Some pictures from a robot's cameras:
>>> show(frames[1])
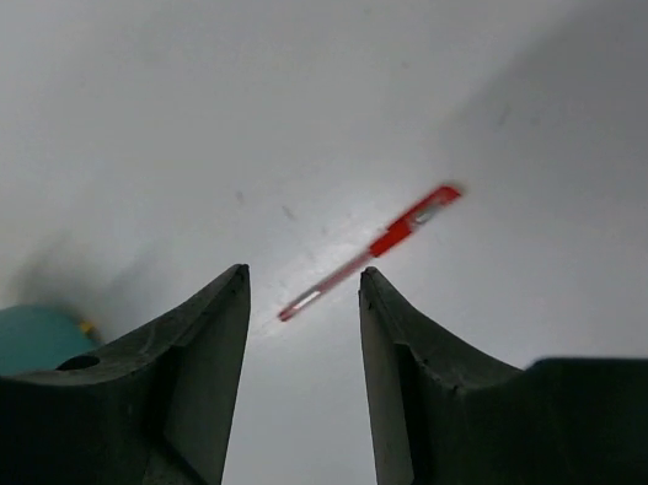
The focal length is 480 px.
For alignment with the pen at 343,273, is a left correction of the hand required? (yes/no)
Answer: no
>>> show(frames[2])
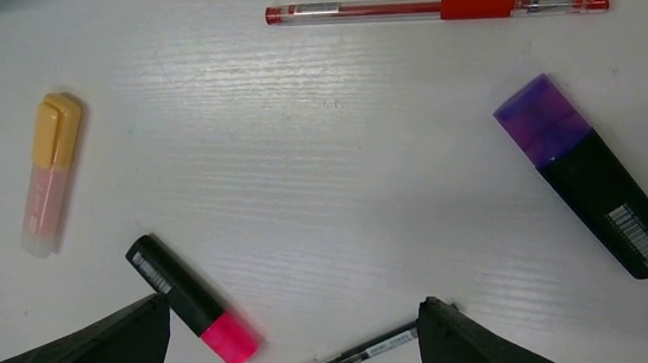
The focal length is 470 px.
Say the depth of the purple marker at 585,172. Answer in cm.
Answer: approximately 20.3 centimetres
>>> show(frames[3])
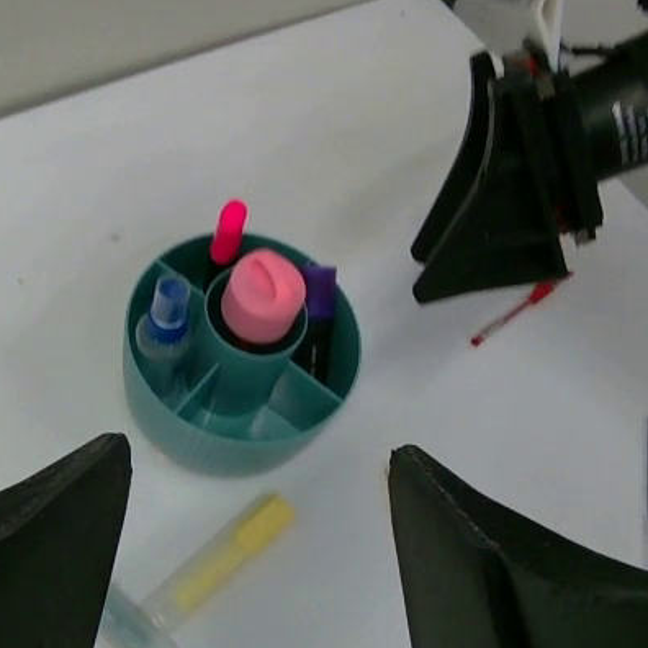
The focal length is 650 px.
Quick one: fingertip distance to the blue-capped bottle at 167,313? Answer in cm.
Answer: approximately 20.2 centimetres
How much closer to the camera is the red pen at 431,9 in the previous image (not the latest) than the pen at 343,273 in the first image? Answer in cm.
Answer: 11.7 centimetres
